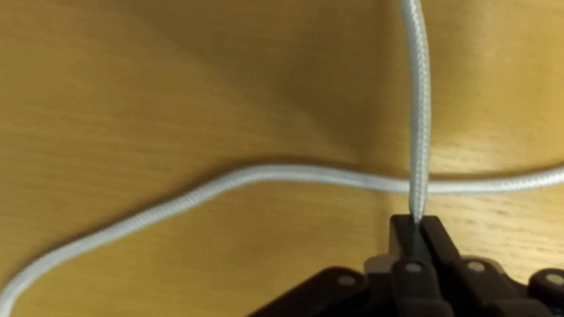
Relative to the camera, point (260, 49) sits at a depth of 180 millimetres.
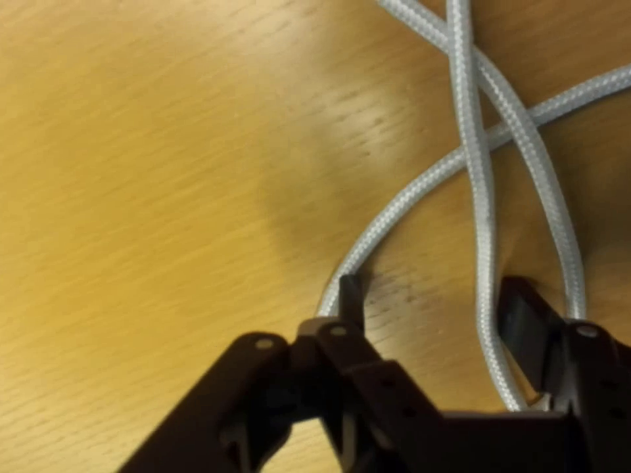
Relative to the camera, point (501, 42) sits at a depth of 140 millimetres.
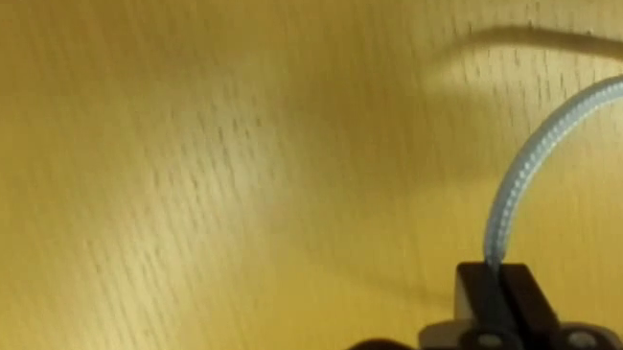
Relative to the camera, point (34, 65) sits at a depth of 239 millimetres.
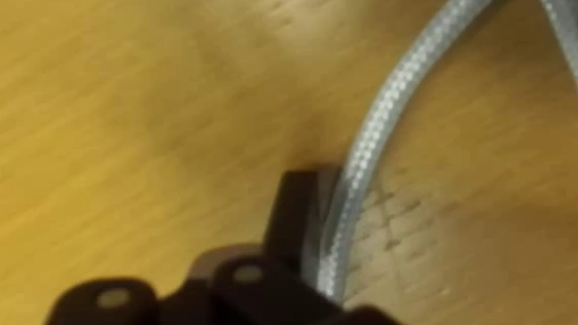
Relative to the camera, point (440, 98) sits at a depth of 153 millimetres.
